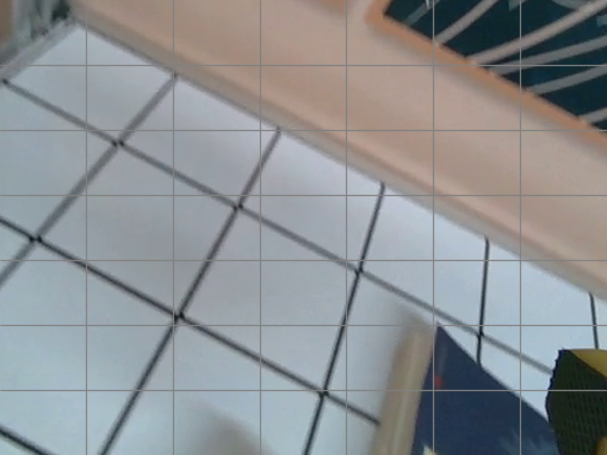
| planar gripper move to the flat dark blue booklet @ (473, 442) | right: 12 cm, down: 22 cm |
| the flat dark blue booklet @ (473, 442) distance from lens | 33 cm |
